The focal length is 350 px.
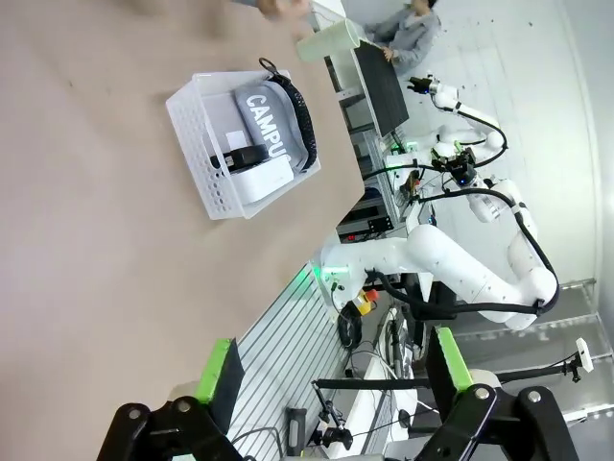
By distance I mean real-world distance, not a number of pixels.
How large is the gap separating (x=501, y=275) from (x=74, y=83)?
3734 millimetres

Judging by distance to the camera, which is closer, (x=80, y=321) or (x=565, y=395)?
(x=80, y=321)

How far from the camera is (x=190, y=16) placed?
517mm

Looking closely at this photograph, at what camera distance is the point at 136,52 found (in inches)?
16.25

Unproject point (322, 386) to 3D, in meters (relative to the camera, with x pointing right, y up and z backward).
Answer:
(0.036, -0.348, -0.754)

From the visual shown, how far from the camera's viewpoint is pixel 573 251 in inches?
109.19

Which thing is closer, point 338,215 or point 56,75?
point 56,75

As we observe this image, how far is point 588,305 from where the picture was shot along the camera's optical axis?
2603 millimetres

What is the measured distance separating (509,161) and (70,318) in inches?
132.11

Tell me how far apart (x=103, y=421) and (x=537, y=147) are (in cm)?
343.2

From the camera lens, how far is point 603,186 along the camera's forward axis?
7.765ft

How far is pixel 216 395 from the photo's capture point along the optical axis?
0.338 ft

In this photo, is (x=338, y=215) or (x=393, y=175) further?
(x=393, y=175)

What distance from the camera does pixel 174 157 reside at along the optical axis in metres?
0.46

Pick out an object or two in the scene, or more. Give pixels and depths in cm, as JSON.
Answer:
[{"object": "pale green cup", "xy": [326, 40], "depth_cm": 83.2}, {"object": "white lattice basket", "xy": [206, 155], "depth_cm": 45.9}]

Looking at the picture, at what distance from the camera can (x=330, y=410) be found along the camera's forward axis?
832 millimetres

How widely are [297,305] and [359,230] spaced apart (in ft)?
4.34

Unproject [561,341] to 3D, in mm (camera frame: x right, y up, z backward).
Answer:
(2245, -933, -2396)
